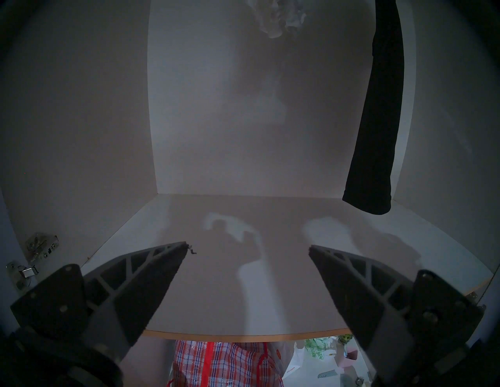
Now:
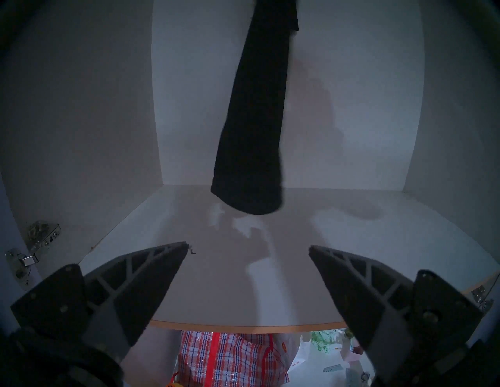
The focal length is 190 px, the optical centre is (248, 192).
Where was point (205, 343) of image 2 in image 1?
[200, 351]
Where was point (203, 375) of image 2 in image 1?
[198, 383]
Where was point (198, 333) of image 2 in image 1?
[193, 342]
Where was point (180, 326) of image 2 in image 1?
[175, 335]
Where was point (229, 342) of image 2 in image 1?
[223, 350]
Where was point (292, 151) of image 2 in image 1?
[285, 161]
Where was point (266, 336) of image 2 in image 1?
[261, 344]
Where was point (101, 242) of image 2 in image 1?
[97, 253]
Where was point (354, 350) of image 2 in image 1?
[348, 356]
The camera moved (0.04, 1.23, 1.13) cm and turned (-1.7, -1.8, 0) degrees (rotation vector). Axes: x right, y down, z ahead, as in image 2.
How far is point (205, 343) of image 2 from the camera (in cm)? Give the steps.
Same point in image 1: (200, 351)
Lens distortion: too large to triangulate
Depth ≈ 69.8 cm
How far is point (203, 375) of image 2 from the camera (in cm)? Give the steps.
Same point in image 1: (198, 383)
Lens distortion: too large to triangulate
Depth ≈ 60.6 cm
